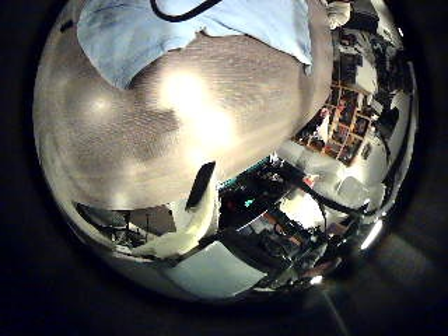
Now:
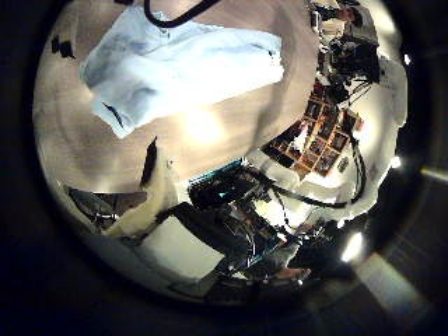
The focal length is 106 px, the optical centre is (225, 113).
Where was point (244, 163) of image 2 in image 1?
[272, 159]
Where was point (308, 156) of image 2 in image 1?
[331, 146]
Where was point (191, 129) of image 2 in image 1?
[192, 97]
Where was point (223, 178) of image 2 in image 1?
[248, 182]
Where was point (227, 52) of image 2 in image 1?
out of view
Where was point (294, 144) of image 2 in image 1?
[318, 134]
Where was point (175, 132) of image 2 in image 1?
[160, 103]
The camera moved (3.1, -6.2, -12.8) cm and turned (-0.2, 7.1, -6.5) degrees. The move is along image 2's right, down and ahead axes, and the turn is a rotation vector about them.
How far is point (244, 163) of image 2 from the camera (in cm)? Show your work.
In image 1: (272, 159)
Lens distortion: too large to triangulate
Estimated depth ~ 61.1 cm
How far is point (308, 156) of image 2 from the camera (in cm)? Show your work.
In image 1: (331, 146)
Lens distortion: too large to triangulate
Estimated depth ~ 200.8 cm
